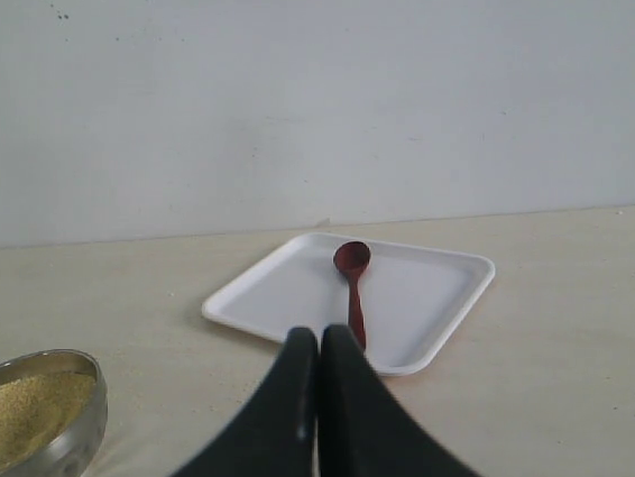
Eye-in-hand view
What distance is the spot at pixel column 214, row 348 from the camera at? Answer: 53.0 centimeters
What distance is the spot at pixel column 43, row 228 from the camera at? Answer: 83.8 centimeters
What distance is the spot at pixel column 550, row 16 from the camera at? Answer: 54.4 centimeters
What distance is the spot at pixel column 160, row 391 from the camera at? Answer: 48.8 centimeters
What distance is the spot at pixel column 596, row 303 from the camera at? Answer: 48.0 centimeters
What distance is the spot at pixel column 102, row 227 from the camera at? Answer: 81.4 centimeters
